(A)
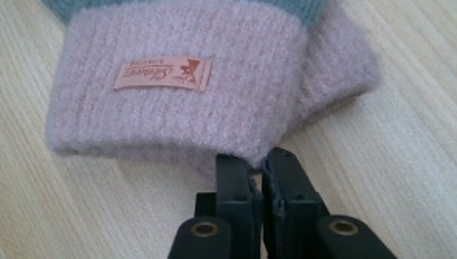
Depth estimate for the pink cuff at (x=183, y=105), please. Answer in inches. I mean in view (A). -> 4.2 inches
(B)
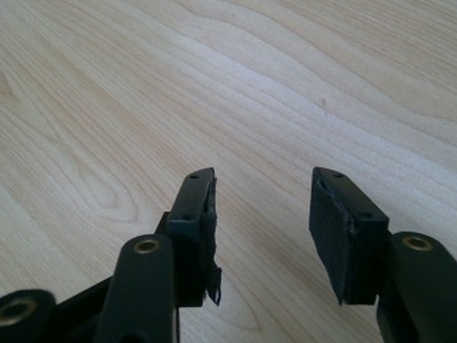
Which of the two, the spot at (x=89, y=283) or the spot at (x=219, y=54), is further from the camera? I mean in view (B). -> The spot at (x=219, y=54)
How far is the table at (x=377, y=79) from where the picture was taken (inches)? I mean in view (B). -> 6.0 inches
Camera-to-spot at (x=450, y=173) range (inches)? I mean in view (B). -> 5.3 inches
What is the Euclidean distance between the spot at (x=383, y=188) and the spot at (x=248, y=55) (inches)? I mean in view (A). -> 2.8 inches
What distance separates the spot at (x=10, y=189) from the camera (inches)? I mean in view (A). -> 5.4 inches
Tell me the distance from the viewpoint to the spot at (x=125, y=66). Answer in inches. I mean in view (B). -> 7.2 inches
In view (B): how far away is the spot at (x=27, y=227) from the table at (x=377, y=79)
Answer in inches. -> 7.7 inches
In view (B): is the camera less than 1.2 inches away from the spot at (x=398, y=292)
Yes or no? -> No
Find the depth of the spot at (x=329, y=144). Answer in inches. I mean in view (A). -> 5.2 inches
